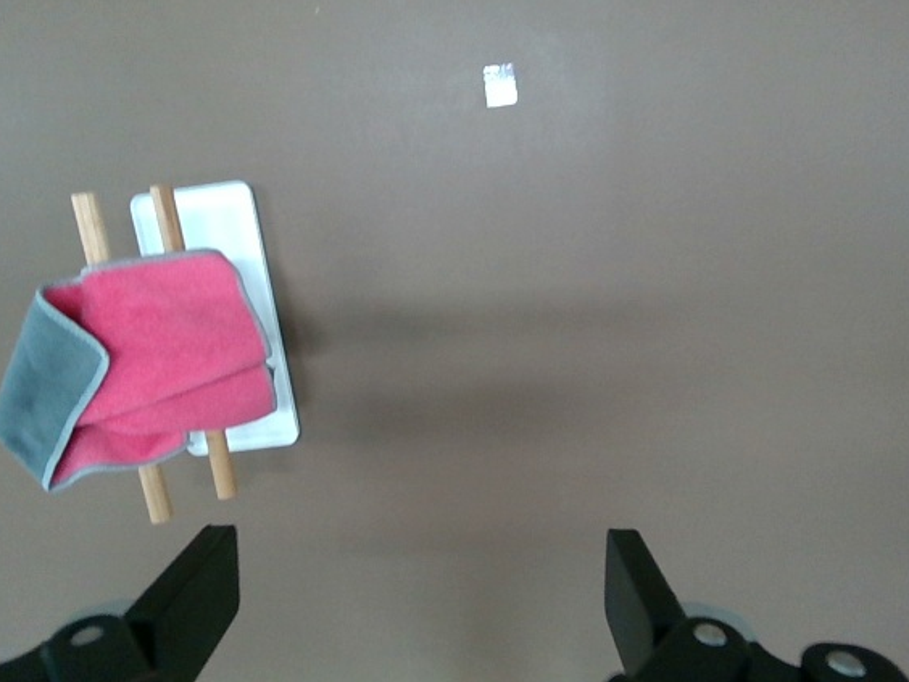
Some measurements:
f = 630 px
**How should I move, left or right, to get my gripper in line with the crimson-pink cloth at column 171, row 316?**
left

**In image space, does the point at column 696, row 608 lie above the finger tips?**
no

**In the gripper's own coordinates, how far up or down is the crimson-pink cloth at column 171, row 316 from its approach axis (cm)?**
up 2.9 cm

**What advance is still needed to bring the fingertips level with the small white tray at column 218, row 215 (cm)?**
roughly 38.6 cm

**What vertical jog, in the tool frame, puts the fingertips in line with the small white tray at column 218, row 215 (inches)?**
up 4.2 in

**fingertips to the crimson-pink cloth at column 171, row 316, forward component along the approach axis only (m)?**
roughly 0.272 m

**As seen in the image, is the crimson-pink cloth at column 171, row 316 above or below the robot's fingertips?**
above

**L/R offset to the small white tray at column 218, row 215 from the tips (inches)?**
left 8.0 in

